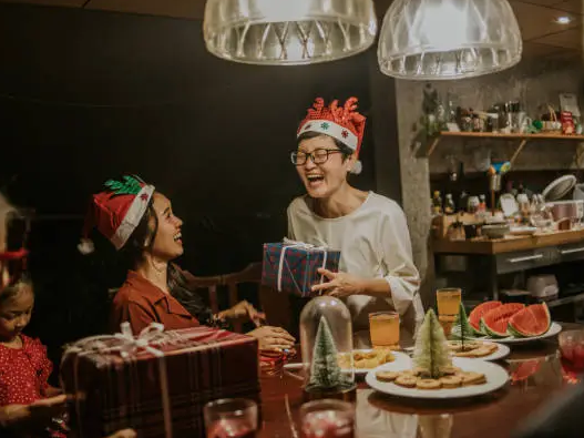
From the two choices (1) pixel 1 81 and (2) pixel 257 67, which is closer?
(1) pixel 1 81

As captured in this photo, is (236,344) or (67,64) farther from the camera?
(67,64)

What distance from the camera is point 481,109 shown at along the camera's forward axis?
564 cm

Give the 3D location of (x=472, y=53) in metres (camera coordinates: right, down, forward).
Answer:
(0.59, -0.54, 2.00)

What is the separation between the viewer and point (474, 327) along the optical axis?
2.03m

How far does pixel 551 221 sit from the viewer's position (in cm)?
545

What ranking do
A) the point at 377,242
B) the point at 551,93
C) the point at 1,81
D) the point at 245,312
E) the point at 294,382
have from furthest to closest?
1. the point at 551,93
2. the point at 1,81
3. the point at 377,242
4. the point at 245,312
5. the point at 294,382

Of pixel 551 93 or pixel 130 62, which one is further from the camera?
pixel 551 93

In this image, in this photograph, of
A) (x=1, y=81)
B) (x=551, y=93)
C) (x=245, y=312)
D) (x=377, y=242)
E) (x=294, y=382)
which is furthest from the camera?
(x=551, y=93)

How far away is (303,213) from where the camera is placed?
2905mm

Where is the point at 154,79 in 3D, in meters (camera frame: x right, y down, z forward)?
(-0.86, -0.87, 3.81)

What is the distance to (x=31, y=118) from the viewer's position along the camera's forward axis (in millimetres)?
3402

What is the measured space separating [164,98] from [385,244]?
187 cm

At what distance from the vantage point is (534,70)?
6.20m

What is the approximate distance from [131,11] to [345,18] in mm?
2754

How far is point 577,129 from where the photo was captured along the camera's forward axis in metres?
6.30

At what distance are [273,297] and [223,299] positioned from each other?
140 centimetres

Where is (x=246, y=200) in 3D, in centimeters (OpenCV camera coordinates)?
(-30, -13, 406)

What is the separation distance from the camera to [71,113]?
3524 millimetres

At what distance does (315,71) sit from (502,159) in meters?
2.37

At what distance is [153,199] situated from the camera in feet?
7.12

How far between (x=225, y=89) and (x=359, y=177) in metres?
1.29

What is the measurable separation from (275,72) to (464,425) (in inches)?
129
